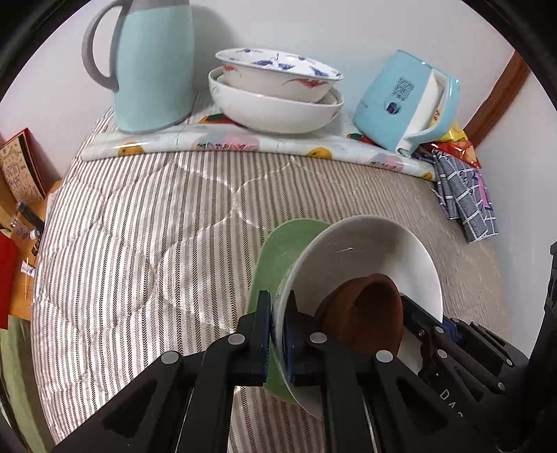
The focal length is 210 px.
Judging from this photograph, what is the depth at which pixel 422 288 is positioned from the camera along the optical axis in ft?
0.411

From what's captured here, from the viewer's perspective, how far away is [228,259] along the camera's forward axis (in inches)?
7.46

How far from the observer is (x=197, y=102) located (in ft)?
0.952

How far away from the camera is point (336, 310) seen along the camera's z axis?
102mm

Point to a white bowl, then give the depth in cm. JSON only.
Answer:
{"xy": [369, 251], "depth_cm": 13.8}

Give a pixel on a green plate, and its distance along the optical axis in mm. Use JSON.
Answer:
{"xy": [278, 258], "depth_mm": 148}

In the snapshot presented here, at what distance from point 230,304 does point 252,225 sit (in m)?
0.080

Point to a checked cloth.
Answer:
(463, 195)

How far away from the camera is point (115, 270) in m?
0.157

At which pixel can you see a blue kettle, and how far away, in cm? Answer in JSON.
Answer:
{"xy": [407, 101], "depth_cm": 24.7}

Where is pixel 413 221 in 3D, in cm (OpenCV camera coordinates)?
(21.0, -3.1, 27.6)

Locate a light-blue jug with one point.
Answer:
(153, 66)

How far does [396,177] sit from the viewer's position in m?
0.316

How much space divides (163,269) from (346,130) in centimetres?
37.1

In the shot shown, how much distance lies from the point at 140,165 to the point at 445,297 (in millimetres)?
444

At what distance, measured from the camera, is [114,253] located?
6.43 inches

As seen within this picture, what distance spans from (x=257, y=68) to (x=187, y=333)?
0.266 metres

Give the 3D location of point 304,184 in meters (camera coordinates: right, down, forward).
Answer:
(0.035, -0.070, 0.251)

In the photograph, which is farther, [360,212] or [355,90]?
[355,90]

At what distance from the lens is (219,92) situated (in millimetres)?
200

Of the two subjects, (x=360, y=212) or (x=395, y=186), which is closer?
(x=360, y=212)

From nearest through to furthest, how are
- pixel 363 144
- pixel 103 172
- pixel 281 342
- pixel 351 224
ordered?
pixel 281 342 < pixel 351 224 < pixel 103 172 < pixel 363 144

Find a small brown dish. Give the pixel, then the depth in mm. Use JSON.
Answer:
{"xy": [369, 313], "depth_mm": 123}
